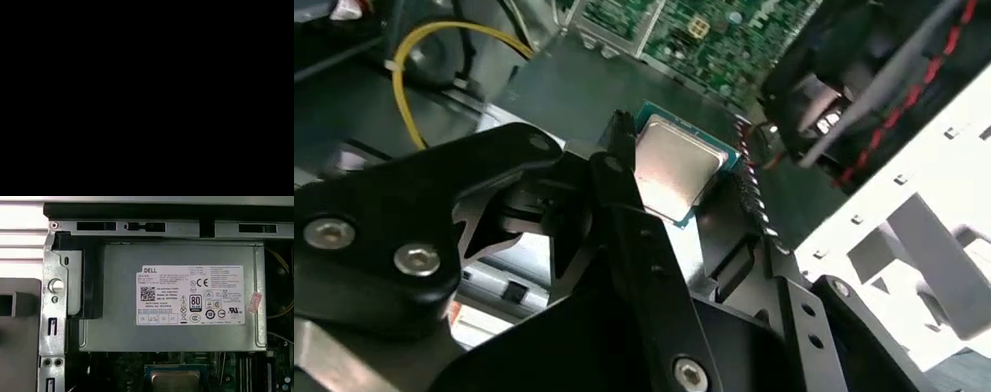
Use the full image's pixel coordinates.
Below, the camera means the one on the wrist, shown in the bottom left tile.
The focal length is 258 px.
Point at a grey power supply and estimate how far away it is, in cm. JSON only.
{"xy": [181, 297], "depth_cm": 18.4}
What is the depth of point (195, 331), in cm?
18.3
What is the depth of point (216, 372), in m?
0.319
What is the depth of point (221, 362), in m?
0.322
